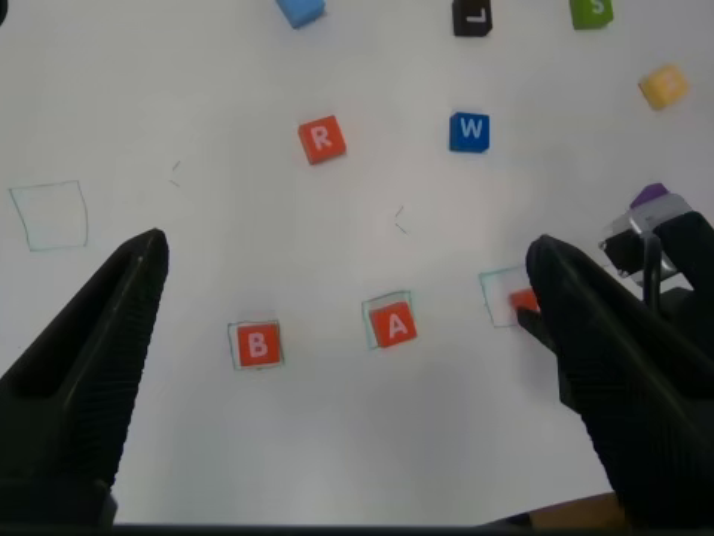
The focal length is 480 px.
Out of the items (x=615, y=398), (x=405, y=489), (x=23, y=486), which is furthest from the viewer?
(x=405, y=489)

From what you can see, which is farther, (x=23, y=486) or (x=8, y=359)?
(x=8, y=359)

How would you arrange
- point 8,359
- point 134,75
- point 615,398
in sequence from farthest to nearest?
point 134,75 > point 8,359 > point 615,398

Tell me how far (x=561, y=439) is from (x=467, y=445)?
0.292ft

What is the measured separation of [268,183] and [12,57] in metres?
0.214

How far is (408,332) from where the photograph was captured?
0.392 metres

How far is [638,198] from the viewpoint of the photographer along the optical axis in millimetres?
470

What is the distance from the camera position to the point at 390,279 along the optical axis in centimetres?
40.4

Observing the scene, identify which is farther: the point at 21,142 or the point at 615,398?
the point at 21,142

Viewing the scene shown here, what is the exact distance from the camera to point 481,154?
1.420 feet

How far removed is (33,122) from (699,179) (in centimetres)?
59.4

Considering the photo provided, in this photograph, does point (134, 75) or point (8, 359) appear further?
point (134, 75)

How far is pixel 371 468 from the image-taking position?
0.391 m

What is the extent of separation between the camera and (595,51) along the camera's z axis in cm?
47.1

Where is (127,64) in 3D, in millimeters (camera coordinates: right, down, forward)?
(-179, -159, 356)

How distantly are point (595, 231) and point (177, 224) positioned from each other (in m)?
0.368

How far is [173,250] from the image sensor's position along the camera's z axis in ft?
1.177

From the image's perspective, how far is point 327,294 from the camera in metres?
0.390

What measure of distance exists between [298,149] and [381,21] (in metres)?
0.136

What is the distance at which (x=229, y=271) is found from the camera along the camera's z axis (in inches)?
14.55

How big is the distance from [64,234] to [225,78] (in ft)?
0.573

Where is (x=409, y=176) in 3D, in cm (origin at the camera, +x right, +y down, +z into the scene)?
(4.4, -7.8, 41.4)

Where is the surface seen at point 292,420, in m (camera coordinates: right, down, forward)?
(-0.052, 0.120, 0.376)
